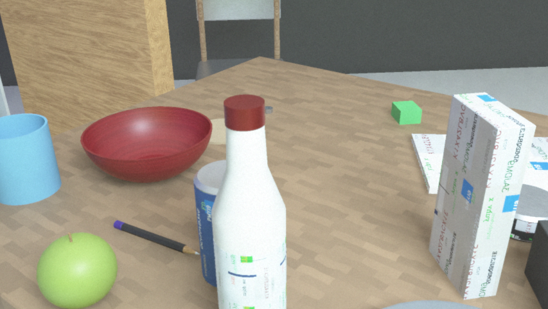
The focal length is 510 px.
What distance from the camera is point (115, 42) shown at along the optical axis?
163.6cm

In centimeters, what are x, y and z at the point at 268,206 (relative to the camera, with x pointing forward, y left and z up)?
(39.2, 0.4, -3.9)

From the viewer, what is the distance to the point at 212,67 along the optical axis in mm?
2576

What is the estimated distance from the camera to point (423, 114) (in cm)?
93.9

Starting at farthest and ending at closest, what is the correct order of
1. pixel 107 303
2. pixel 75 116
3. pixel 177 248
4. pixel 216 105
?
pixel 75 116, pixel 216 105, pixel 177 248, pixel 107 303

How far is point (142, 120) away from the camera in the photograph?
2.686 feet

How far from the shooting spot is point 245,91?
105.6 cm

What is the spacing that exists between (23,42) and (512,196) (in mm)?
1982

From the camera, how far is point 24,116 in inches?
28.12

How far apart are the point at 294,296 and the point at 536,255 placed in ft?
0.814

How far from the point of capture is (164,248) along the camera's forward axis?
1.954 ft

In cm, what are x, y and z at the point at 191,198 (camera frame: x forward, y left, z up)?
(69.2, 11.1, -5.9)

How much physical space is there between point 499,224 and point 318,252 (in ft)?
0.651

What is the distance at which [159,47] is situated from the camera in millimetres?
1579

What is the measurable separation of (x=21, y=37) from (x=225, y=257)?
1902 millimetres

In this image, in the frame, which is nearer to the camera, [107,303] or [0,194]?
[107,303]

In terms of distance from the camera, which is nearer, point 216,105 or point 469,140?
point 469,140
